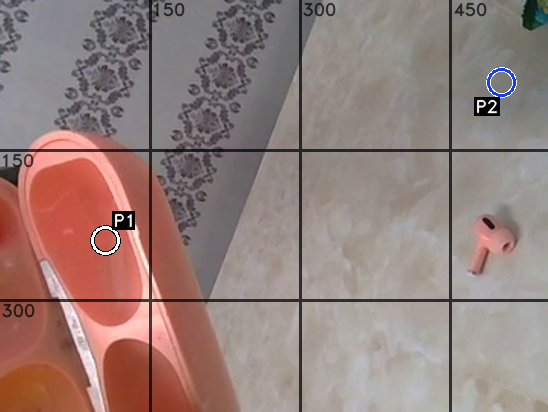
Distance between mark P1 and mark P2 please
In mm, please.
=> roughly 316 mm
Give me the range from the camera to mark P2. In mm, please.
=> roughly 354 mm
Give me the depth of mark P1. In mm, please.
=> roughly 92 mm
